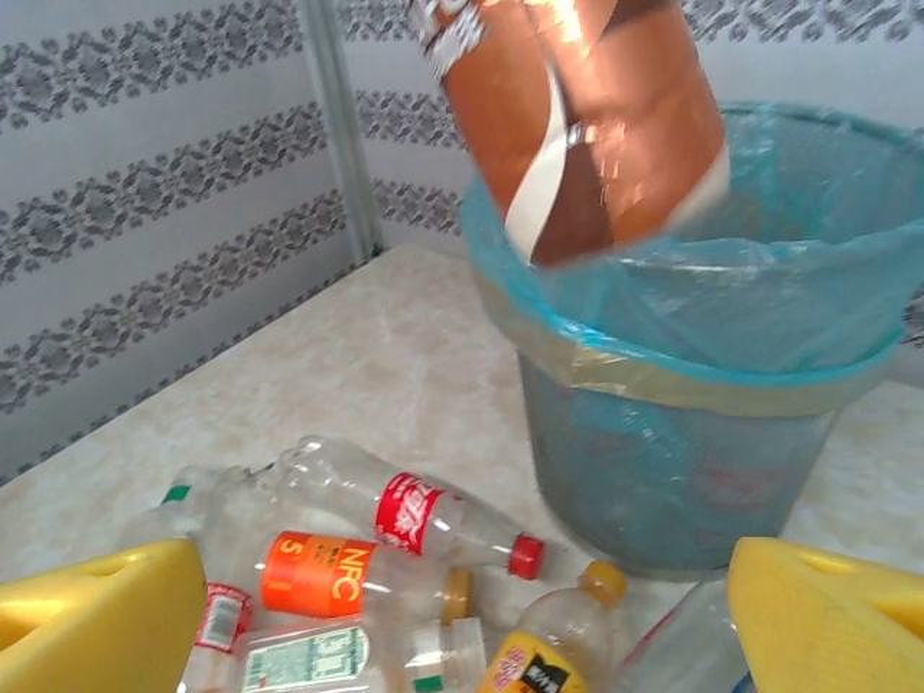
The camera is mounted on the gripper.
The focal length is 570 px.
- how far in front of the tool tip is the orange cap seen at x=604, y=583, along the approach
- 21.1 centimetres
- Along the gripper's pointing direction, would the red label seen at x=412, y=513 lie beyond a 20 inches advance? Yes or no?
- no
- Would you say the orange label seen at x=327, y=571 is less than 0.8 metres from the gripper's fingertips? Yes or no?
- yes
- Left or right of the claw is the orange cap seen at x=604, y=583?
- right
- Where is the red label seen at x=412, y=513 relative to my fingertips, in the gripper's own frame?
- left: 3.8 centimetres, down: 22.5 centimetres and forward: 26.6 centimetres
